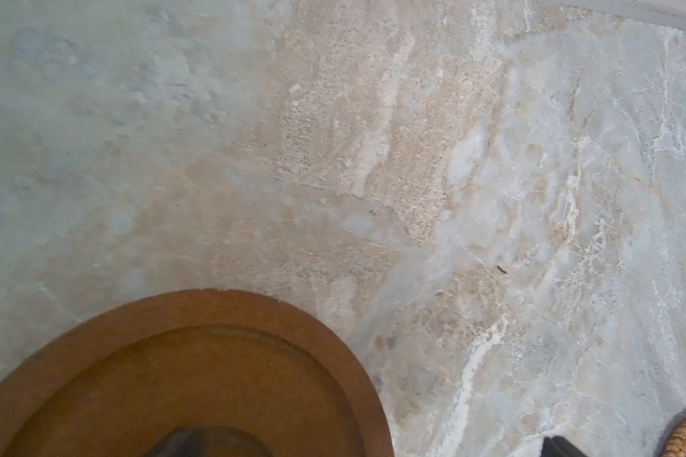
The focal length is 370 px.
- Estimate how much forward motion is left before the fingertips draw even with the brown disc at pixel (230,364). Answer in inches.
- 0.6 in
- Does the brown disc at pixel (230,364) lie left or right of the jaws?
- left
